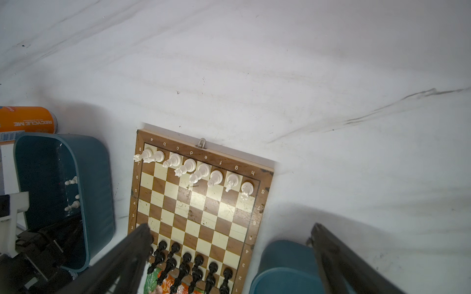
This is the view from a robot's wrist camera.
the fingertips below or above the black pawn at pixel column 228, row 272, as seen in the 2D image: above
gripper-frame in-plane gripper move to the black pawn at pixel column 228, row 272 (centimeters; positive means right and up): (-0.2, -22.1)
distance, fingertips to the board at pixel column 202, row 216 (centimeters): 20.3
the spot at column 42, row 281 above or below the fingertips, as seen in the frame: below
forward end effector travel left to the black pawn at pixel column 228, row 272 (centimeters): 9.0
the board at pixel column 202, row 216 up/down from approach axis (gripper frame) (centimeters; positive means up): -14.7
